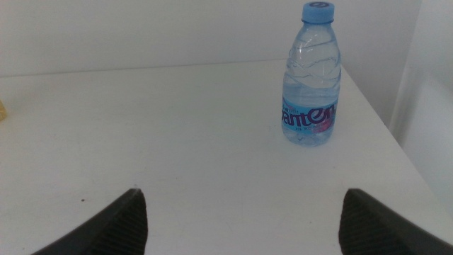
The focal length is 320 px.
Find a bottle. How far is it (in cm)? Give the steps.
Pixel: (312, 77)
Opposite edges: (286, 71), (340, 76)
Span in pixels = √((340 − 286)² + (76 − 71)²) = 54 px
Physical span ≈ 6.0 cm
Depth = focal length × physical span ÷ span in pixels = 320 × 6.0 ÷ 54 = 35.6 cm
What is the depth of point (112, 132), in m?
0.456
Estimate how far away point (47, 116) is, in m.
0.503
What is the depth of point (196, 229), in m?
0.311
